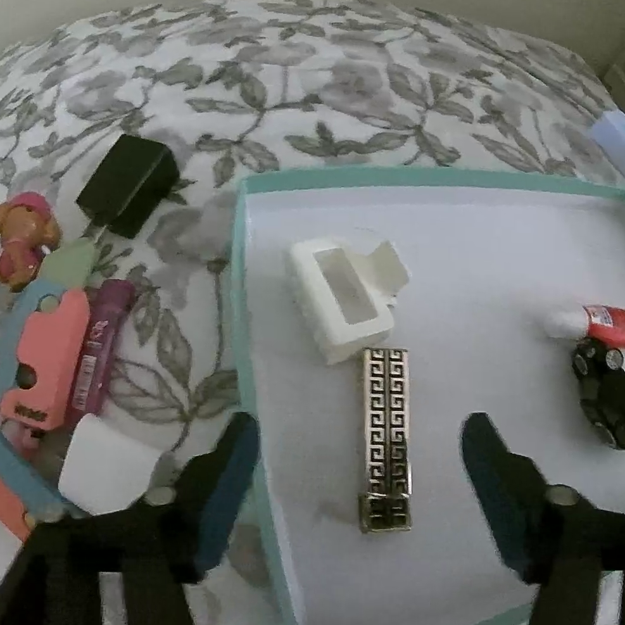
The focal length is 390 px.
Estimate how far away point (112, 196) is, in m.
0.17
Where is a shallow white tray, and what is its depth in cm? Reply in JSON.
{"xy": [491, 258], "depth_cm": 21.1}
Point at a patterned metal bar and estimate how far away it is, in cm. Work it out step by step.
Location: (385, 366)
Edge pixels: (364, 440), (408, 440)
Size in pixels = 408 - 364 = 44 px
Real size ≈ 1.8 cm
Distance from the camera = focal length × real size / size in pixels = 390 × 1.8 / 44 = 16.0 cm
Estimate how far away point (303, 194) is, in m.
0.19
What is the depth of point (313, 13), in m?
0.29
